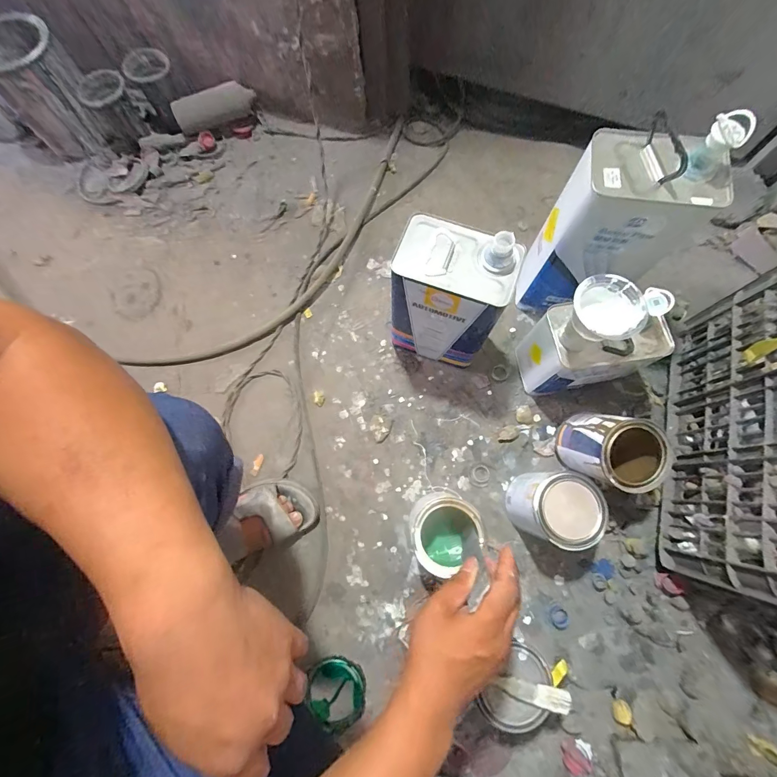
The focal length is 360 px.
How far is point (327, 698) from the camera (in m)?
0.56
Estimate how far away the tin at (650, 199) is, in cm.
57.2
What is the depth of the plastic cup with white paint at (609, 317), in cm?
52.0
